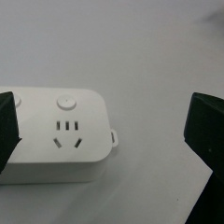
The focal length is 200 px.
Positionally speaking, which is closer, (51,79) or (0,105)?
(0,105)

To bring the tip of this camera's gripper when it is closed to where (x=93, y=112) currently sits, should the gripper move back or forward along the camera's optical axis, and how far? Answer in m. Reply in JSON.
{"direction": "forward", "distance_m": 0.049}

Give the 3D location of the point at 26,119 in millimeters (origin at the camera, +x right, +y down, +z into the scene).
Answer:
(-61, 6, 138)

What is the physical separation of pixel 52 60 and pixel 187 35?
23.5cm

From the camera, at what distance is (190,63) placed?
29.3cm

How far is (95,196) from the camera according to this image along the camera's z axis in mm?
145

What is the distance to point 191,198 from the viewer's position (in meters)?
0.160

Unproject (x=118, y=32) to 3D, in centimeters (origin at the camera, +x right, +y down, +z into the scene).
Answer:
(1.0, -12.5, 32.1)

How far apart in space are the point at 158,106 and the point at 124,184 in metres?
0.098

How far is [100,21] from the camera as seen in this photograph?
0.338 meters

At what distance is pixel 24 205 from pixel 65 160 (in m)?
0.044

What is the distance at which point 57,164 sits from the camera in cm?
12.4

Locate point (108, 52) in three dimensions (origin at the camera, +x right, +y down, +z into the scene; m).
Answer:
(-0.005, -0.080, 0.275)

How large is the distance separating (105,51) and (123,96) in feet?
0.288

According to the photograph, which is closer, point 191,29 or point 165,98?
point 165,98

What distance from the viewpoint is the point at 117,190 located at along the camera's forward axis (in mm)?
151

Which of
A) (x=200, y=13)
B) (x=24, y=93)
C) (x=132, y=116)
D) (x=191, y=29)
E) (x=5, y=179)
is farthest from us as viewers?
(x=200, y=13)

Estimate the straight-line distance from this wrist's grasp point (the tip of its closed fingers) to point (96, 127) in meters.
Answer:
0.043

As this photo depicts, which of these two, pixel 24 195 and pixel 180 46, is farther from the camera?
pixel 180 46

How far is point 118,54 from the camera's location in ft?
0.910

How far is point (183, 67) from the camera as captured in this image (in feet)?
0.930

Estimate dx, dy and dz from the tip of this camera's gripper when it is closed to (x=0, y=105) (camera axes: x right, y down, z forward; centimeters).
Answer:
(-3.8, 0.2, -2.8)

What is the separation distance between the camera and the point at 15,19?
0.965ft

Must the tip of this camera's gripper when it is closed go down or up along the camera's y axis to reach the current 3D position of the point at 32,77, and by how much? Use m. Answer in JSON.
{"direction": "up", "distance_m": 0.033}

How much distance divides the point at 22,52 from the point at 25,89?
108mm

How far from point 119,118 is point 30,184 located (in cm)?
10.1

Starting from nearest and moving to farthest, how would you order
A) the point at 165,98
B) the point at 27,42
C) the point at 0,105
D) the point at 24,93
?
the point at 0,105
the point at 24,93
the point at 165,98
the point at 27,42
